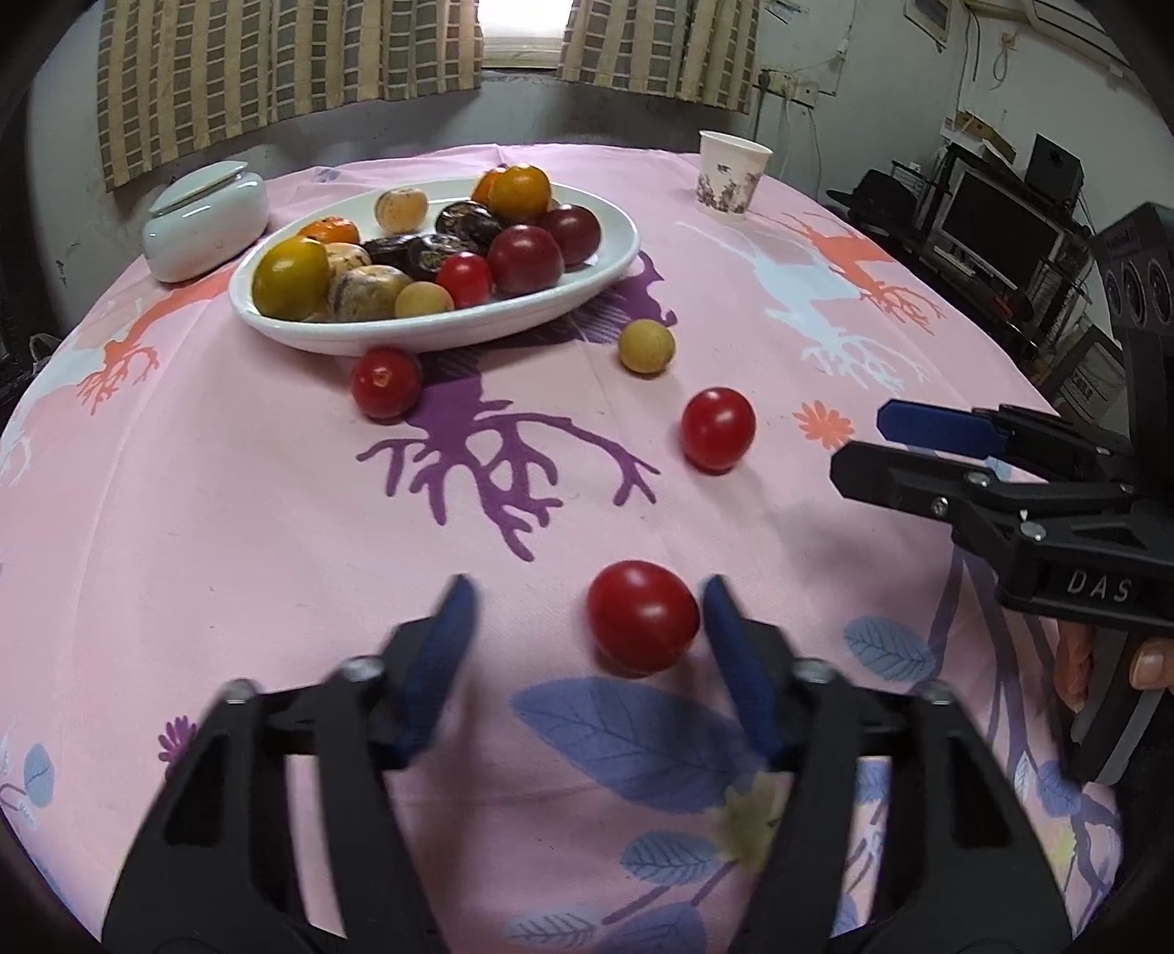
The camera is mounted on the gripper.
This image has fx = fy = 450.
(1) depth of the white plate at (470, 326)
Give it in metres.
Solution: The depth is 0.17m.
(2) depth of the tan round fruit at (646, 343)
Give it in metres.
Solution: The depth is 0.19m.
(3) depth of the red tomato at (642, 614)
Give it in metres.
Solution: The depth is 0.11m.
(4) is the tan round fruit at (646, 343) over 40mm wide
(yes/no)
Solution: no
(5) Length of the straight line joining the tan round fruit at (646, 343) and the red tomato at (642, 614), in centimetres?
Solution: Best guess: 12cm.
